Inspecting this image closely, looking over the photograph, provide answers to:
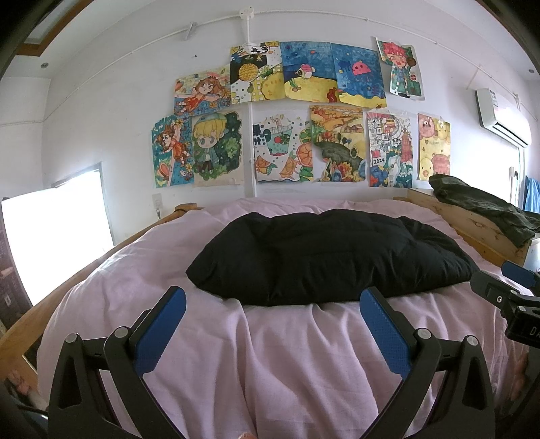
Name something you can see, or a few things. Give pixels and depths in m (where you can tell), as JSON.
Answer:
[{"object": "bright window", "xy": [50, 237]}, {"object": "air conditioner", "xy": [503, 115]}, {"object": "pink sheet", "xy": [270, 364], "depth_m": 0.174}, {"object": "large black padded garment", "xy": [324, 256], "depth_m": 0.280}]

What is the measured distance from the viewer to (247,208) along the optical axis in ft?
2.383

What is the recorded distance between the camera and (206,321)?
211 mm

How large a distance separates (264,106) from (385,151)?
60.2cm

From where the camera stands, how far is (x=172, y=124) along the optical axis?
2.725 feet

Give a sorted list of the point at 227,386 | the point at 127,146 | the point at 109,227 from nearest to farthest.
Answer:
the point at 227,386 < the point at 127,146 < the point at 109,227

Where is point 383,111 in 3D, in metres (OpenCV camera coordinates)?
(0.545, -0.556, 0.763)

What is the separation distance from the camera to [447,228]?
0.476m

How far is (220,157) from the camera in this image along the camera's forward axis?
880mm

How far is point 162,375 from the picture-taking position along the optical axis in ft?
0.481

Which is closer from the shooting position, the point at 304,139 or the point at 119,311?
the point at 119,311

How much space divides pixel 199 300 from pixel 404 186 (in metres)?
1.046

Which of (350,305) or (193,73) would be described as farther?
(193,73)

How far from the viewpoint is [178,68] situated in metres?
0.731

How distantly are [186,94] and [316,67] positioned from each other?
62.4cm

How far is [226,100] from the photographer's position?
789 mm

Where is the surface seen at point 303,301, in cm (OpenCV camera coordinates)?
(4.6, 10.0, 26.4)

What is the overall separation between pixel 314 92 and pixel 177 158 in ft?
2.328
